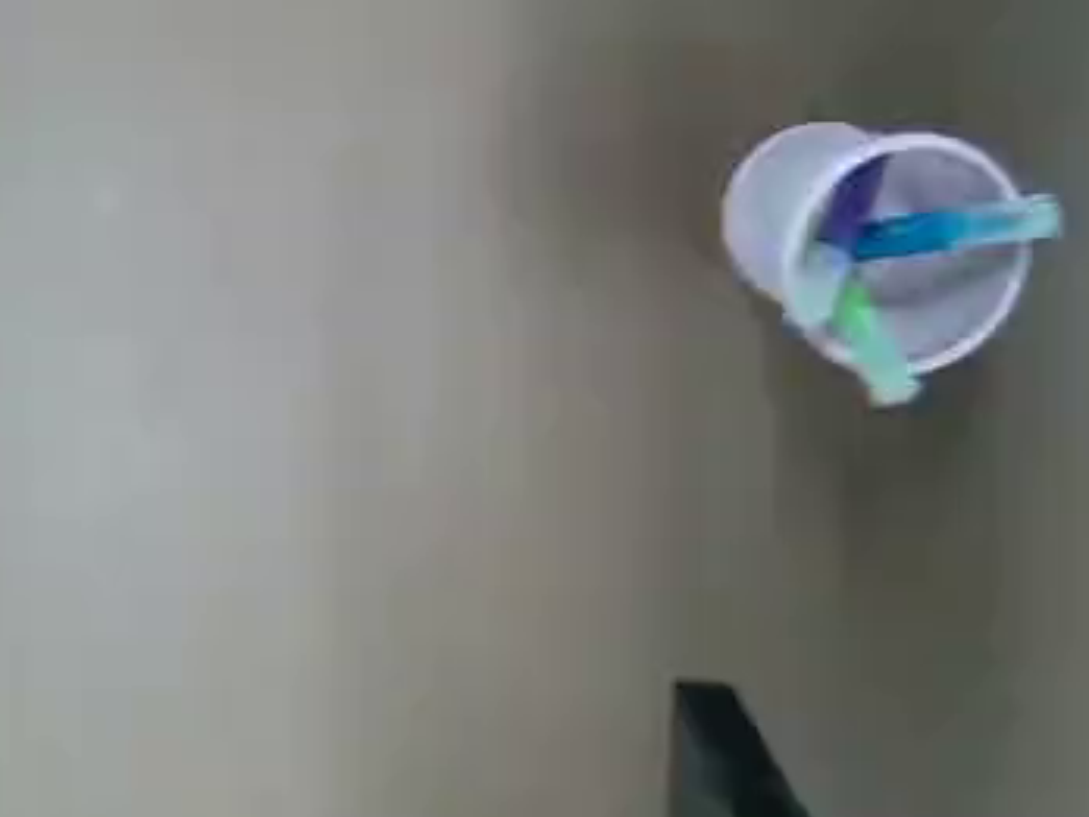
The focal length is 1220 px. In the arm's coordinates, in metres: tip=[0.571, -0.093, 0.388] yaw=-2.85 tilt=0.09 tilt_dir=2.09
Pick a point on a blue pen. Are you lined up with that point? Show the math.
Blue pen: at (921, 233)
Spot straight below the gripper: (365, 233)
Offset right in the image ≈ 0.210 m
Offset up in the image ≈ 0.012 m
Image right, in the arm's axes = (cos(yaw), sin(yaw)) = (cos(-2.85), sin(-2.85)) = (-0.958, -0.287)
Image up, in the arm's axes = (-sin(yaw), cos(yaw)) = (0.287, -0.958)
Move = offset right × image right + offset up × image up = 0.210 × (-0.958, -0.287) + 0.012 × (0.287, -0.958) = (-0.198, -0.072) m
Target = tip + move = (0.571, -0.093) + (-0.198, -0.072) = (0.373, -0.165) m
Length of the move = √((-0.198)² + (-0.072)²) = 0.211 m
Lined up (within 0.02 m)? 0.211 ≥ 0.02, so no
